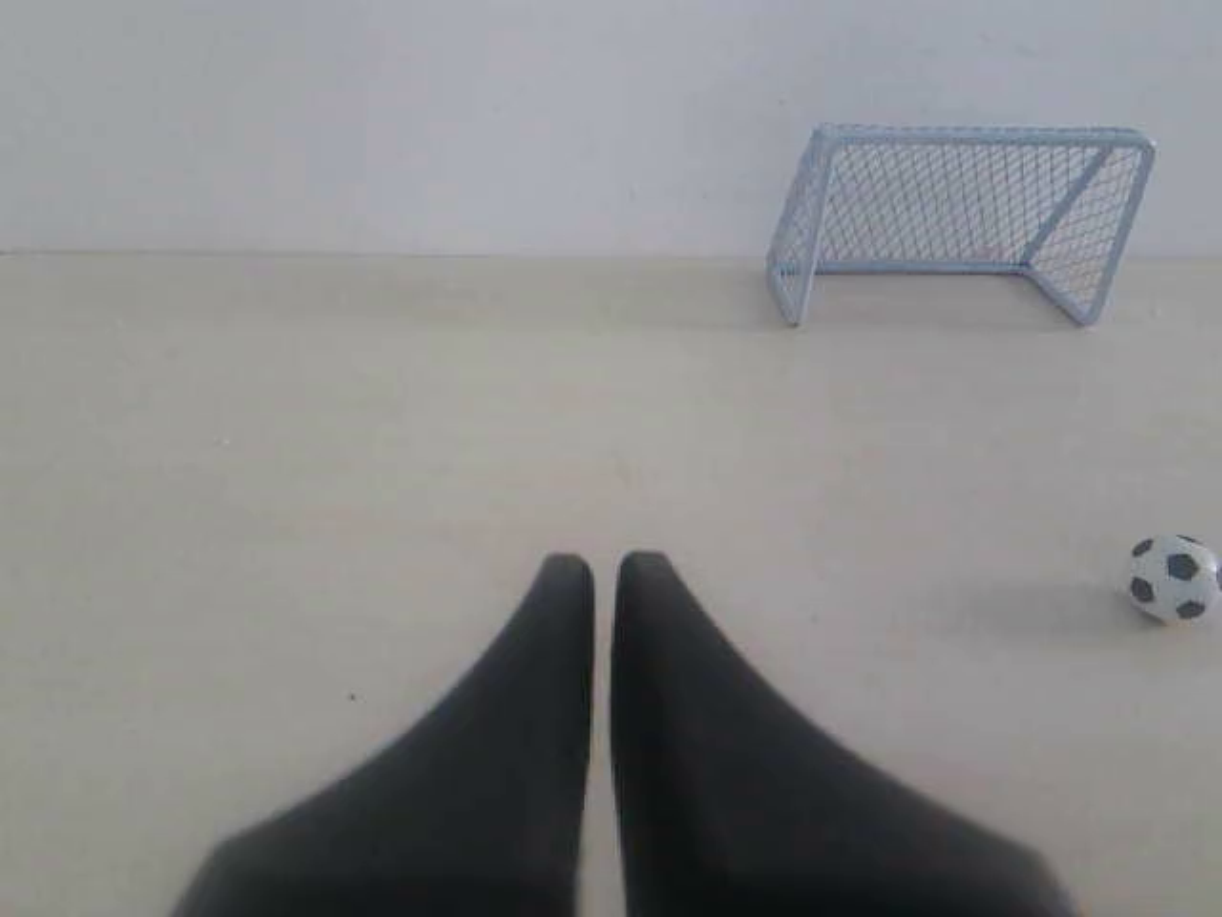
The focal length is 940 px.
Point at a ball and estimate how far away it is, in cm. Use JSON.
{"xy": [1169, 579], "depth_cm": 36.9}
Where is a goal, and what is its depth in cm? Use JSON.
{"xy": [959, 218], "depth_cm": 66.6}
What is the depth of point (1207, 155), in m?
0.684
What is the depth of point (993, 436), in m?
0.501
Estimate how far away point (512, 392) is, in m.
0.519
